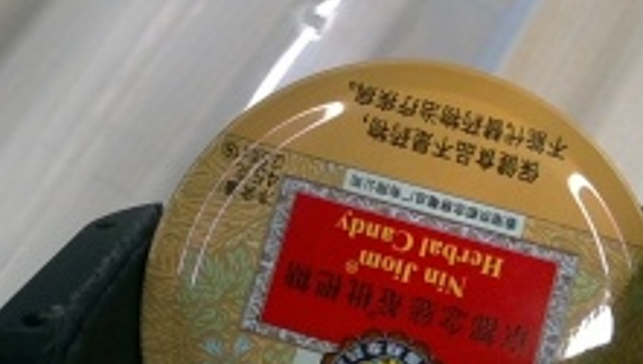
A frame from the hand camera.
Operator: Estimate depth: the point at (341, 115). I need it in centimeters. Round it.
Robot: Looking through the camera, the point at (341, 115) is about 8 cm away.
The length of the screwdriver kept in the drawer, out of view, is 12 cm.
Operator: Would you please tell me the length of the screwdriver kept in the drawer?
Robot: 12 cm
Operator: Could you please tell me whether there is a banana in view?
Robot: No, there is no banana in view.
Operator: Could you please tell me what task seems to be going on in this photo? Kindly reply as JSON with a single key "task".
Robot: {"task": "gripping or reaching for a round gold container"}
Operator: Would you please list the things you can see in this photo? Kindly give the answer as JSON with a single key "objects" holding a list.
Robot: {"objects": ["round gold tin with a red label", "black gripper finger", "pale grey blurred surface"]}
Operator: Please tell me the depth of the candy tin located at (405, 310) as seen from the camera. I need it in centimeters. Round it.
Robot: The candy tin located at (405, 310) lies at roughly 8 cm from the camera.
